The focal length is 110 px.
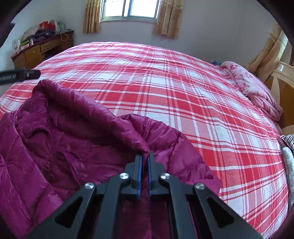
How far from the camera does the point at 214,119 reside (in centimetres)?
22.0

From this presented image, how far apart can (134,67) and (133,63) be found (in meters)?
0.04

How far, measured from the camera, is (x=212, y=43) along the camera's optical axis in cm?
106.2

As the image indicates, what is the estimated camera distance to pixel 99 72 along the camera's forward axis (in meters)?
0.30

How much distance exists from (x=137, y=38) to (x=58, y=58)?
130.2 cm

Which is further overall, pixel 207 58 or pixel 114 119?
pixel 207 58

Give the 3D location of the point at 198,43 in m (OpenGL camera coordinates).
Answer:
(0.784, 1.170, -1.149)

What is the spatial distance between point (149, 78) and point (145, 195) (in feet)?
0.96

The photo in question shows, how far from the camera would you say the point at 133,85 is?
0.26m

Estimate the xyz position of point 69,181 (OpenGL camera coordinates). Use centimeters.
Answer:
(-9.1, -6.8, -10.4)

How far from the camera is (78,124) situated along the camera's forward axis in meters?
0.14

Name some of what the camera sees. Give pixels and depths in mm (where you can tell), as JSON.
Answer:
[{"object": "wooden headboard", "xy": [283, 86]}, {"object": "bed", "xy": [165, 82], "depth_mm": 295}, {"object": "purple jacket", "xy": [60, 139], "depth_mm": 133}]

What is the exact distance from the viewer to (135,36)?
126.9 centimetres

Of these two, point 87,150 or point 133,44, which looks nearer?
point 87,150

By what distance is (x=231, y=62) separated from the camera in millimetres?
556

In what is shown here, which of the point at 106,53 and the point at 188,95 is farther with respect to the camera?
the point at 106,53

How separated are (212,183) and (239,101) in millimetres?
434

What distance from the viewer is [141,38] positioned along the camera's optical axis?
1283 mm
